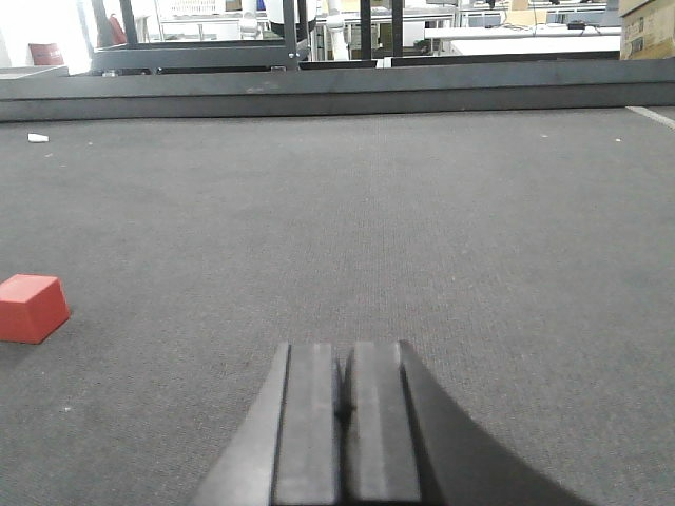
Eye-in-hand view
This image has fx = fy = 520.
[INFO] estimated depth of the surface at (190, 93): 963 mm.
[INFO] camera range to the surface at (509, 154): 693 mm.
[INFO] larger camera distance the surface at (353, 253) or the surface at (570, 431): The surface at (353, 253).
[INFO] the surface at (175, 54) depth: 1578 mm.
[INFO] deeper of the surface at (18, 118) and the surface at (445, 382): The surface at (18, 118).
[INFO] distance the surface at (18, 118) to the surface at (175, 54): 666 mm.
